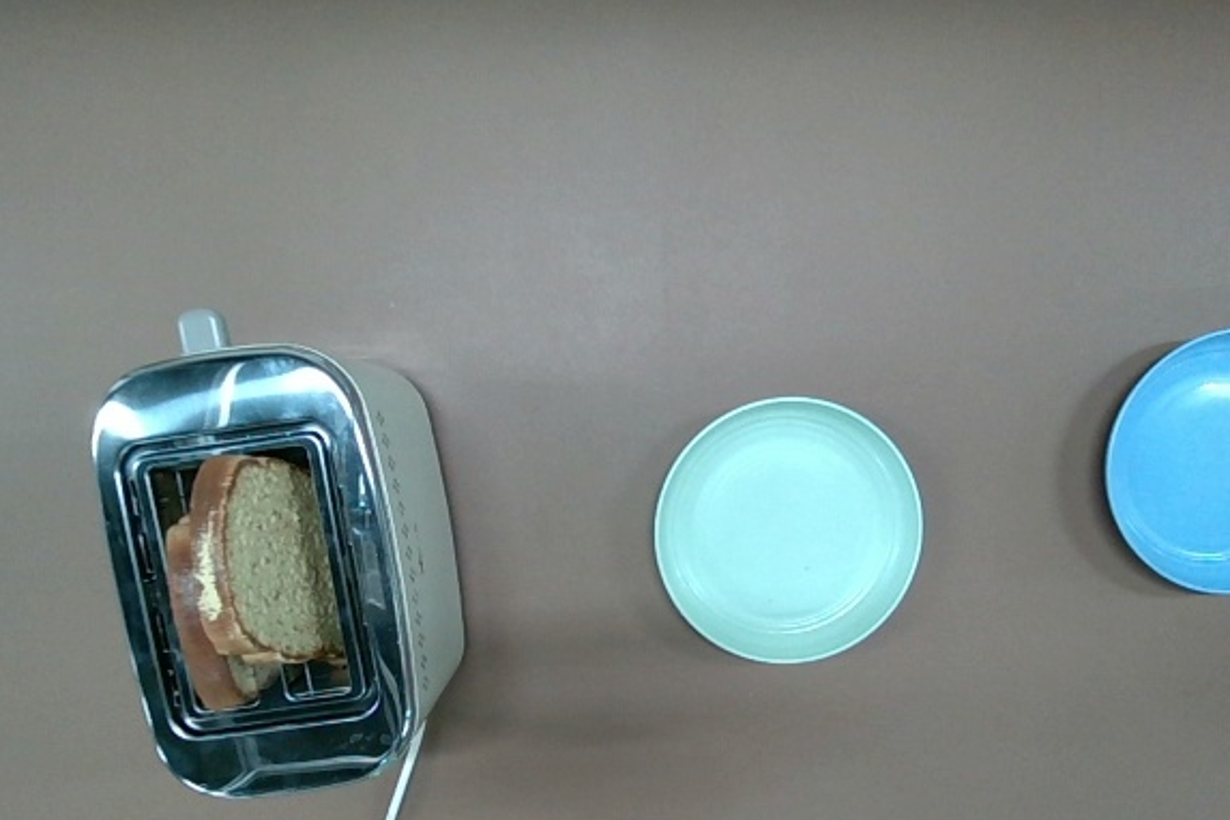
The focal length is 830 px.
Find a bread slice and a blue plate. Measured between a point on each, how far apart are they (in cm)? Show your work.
Bread slice: at (265, 604), depth ≈ 42.1 cm
Blue plate: at (1205, 432), depth ≈ 62.6 cm
Difference in the image plane ≈ 63.5 cm
Depth difference = 62.6 − 42.1 = 20.5 cm
Straight-line distance = √(difference in the image plane² + depth difference²) = √(63.5² + 20.5²) = 66.7 cm
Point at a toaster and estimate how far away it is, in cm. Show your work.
Pixel: (333, 722)
Edge pixels: (246, 347), (323, 784)
Span in the image = √((323 − 246)² + (784 − 347)²) = 444 px
Actual span ≈ 24.6 cm
Distance from the camera = focal length × actual span / span in the image = 830 × 24.6 / 444 = 46.0 cm
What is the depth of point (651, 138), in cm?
60.1
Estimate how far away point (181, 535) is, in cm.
41.6
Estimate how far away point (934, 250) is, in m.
0.613
